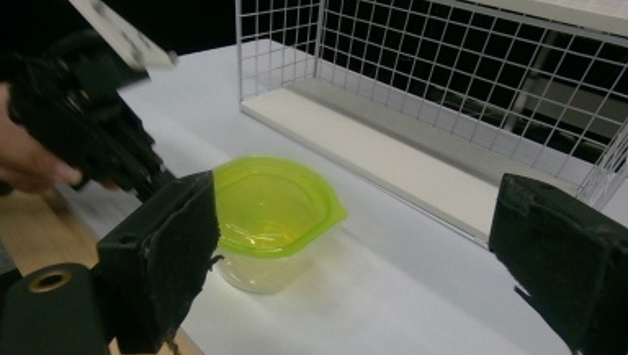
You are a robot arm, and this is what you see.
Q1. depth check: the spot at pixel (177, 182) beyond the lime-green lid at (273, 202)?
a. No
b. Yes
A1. a

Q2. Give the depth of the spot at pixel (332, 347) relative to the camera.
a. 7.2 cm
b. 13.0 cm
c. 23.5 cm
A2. c

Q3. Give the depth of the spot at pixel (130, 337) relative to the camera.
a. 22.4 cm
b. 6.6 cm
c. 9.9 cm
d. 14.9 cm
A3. b

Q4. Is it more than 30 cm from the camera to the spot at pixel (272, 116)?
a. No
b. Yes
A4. b

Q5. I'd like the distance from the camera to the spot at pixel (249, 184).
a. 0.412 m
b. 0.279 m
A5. b

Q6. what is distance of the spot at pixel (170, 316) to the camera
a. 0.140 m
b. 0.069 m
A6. b

